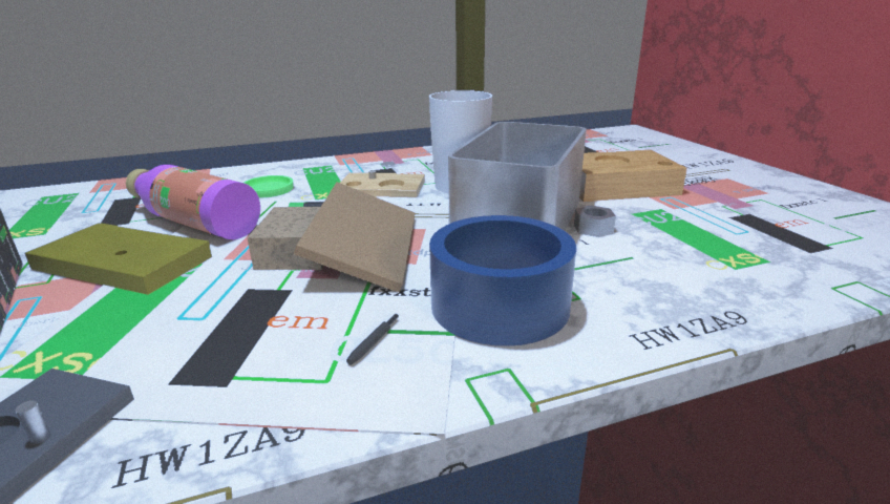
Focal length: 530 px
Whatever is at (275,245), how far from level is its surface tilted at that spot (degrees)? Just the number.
90

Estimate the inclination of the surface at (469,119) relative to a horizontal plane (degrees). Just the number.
88

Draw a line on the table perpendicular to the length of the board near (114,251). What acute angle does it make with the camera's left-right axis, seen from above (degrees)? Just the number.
69

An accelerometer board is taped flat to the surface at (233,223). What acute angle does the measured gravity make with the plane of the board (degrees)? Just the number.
0

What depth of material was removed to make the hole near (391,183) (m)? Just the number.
0.006

